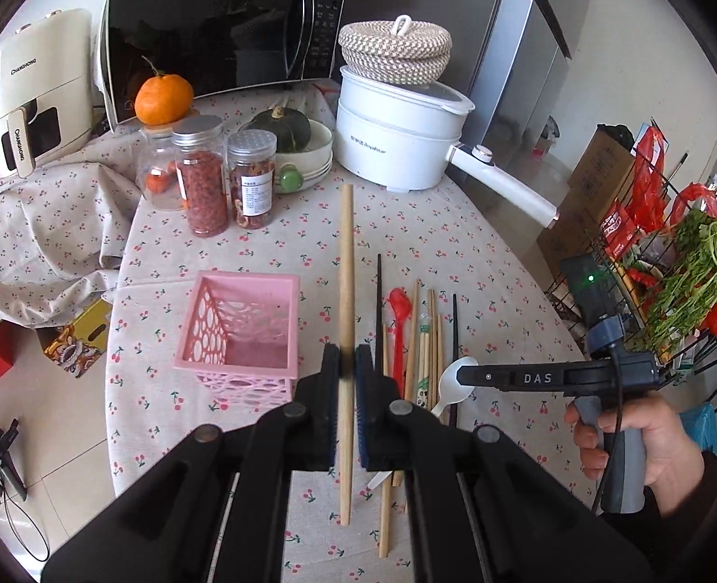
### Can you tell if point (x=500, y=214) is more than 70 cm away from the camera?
Yes.

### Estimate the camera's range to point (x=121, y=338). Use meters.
0.219 m.

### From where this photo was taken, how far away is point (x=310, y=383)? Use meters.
0.091 m.

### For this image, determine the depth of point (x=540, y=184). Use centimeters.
168.8 cm.

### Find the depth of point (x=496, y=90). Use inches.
16.7 in.

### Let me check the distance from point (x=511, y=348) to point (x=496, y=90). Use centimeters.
49.9 cm.

